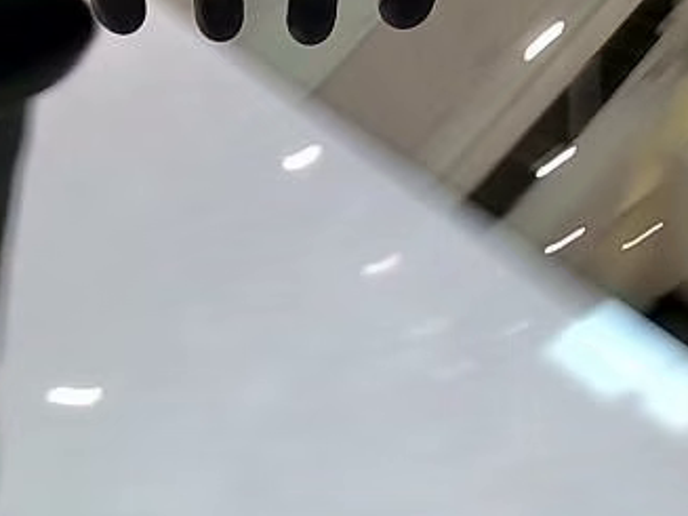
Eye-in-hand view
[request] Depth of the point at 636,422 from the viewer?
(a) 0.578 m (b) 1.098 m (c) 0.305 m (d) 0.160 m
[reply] (a) 0.578 m
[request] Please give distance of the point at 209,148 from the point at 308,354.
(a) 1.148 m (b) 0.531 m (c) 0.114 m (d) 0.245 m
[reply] (d) 0.245 m
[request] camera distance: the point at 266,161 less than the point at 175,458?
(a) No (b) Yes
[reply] (a) No
